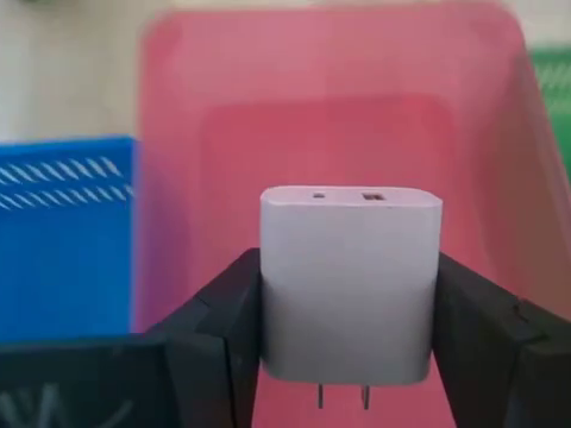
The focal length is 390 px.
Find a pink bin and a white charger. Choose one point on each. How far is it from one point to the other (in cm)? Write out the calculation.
Pink bin: at (331, 132), depth ≈ 24.1 cm
White charger: at (351, 283), depth ≈ 8.5 cm
Offset across the image ≈ 6.5 cm
Depth offset = 24.1 − 8.5 = 15.6 cm
Distance = √(offset across the image² + depth offset²) = √(6.5² + 15.6²) = 16.9 cm
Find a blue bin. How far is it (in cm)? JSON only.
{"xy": [27, 232], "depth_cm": 21.0}
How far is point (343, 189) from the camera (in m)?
0.097
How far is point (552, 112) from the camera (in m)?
0.244
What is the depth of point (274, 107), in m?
0.244
